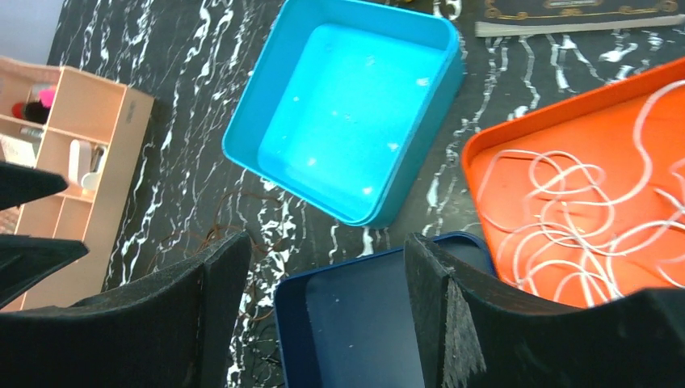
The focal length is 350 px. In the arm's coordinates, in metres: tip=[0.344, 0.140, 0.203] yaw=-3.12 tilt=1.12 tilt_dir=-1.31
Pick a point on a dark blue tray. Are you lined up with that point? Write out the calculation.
Dark blue tray: at (343, 310)
Spot straight below the gripper: (422, 253)
Gap right in the picture ≈ -0.079 m
Gap up in the picture ≈ -0.052 m
Picture right, in the arm's axes = (cos(yaw), sin(yaw)) = (cos(-3.12), sin(-3.12)) = (-1.000, -0.022)
Picture up, in the arm's axes = (-sin(yaw), cos(yaw)) = (0.022, -1.000)
Move = gap right * picture right + gap up * picture up = -0.079 * (-1.000, -0.022) + (-0.052) * (0.022, -1.000) = (0.078, 0.054) m
New position = tip + move = (0.344, 0.140) + (0.078, 0.054) = (0.422, 0.194) m
Length of the move = sqrt(0.078^2 + 0.054^2) = 0.095 m
Lined up (within 0.02 m)? 0.095 >= 0.02, so no
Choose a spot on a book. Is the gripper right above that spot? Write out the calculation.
Book: at (507, 18)
Spot straight below the gripper: (422, 253)
Gap right in the picture ≈ 0.088 m
Gap up in the picture ≈ 0.196 m
Picture right, in the arm's axes = (cos(yaw), sin(yaw)) = (cos(-3.12), sin(-3.12)) = (-1.000, -0.022)
Picture up, in the arm's axes = (-sin(yaw), cos(yaw)) = (0.022, -1.000)
Move = gap right * picture right + gap up * picture up = 0.088 * (-1.000, -0.022) + 0.196 * (0.022, -1.000) = (-0.084, -0.198) m
New position = tip + move = (0.344, 0.140) + (-0.084, -0.198) = (0.260, -0.058) m
Length of the move = sqrt((-0.084)^2 + (-0.198)^2) = 0.215 m
Lined up (within 0.02 m)? 0.215 >= 0.02, so no
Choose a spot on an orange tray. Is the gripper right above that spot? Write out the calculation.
Orange tray: at (581, 127)
Spot straight below the gripper: (422, 253)
Gap right in the picture ≈ 0.132 m
Gap up in the picture ≈ 0.095 m
Picture right, in the arm's axes = (cos(yaw), sin(yaw)) = (cos(-3.12), sin(-3.12)) = (-1.000, -0.022)
Picture up, in the arm's axes = (-sin(yaw), cos(yaw)) = (0.022, -1.000)
Move = gap right * picture right + gap up * picture up = 0.132 * (-1.000, -0.022) + 0.095 * (0.022, -1.000) = (-0.130, -0.098) m
New position = tip + move = (0.344, 0.140) + (-0.130, -0.098) = (0.214, 0.042) m
Length of the move = sqrt((-0.130)^2 + (-0.098)^2) = 0.163 m
Lined up (within 0.02 m)? 0.163 >= 0.02, so no
